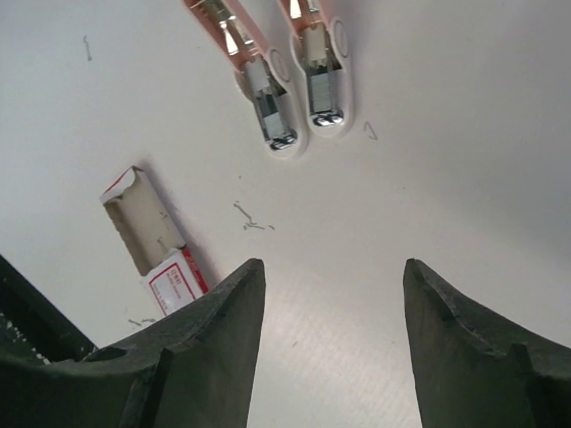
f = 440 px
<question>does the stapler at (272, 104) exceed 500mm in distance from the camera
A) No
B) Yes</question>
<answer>A) No</answer>
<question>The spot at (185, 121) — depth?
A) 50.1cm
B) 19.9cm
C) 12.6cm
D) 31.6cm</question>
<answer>D) 31.6cm</answer>
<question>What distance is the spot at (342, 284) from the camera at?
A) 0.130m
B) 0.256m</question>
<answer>B) 0.256m</answer>
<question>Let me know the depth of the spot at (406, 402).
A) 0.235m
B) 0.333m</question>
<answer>A) 0.235m</answer>
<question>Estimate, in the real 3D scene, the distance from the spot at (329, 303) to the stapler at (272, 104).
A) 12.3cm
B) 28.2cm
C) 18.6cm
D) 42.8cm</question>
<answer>A) 12.3cm</answer>
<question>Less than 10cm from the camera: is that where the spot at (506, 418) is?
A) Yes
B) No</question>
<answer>A) Yes</answer>
